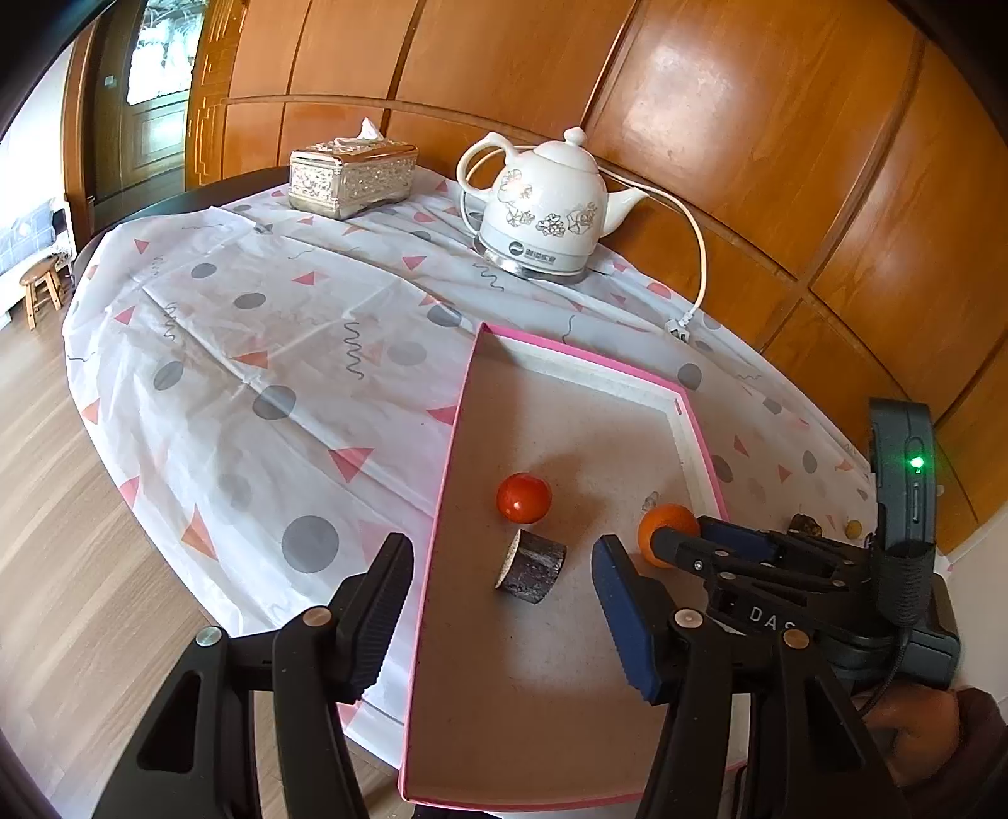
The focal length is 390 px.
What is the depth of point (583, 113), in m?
0.403
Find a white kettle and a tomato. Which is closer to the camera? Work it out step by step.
White kettle: pixel (551, 206), depth ≈ 37.2 cm
Tomato: pixel (523, 496), depth ≈ 20.1 cm
Depths: 20.1 < 37.2
Answer: tomato
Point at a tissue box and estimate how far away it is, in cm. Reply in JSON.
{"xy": [337, 177], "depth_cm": 38.0}
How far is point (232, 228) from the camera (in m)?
0.357
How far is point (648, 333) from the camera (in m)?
0.375
